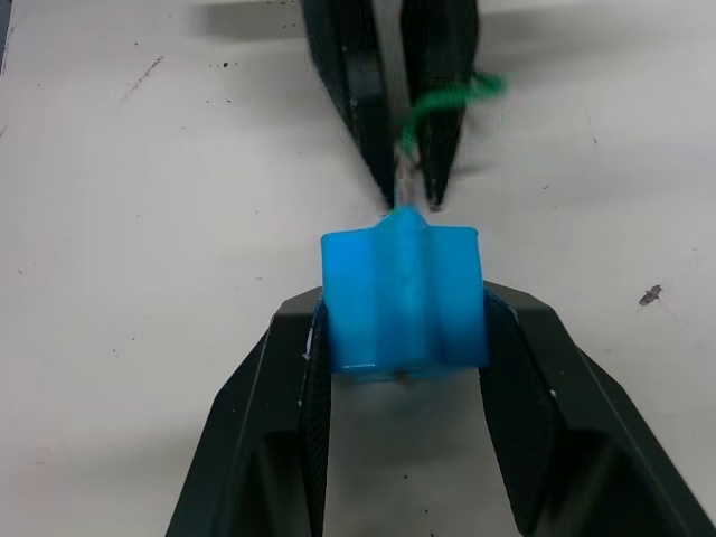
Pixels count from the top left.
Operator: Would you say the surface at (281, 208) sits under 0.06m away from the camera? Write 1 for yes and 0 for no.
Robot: 0
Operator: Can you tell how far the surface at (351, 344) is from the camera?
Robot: It's 0.08m away.
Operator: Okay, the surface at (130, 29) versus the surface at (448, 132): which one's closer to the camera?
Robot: Closer: the surface at (448, 132)
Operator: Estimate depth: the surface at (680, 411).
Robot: I'd say 0.09m.
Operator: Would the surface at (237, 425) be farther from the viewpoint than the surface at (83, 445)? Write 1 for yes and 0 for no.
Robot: 0
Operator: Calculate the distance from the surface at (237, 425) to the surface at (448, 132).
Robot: ~0.08m
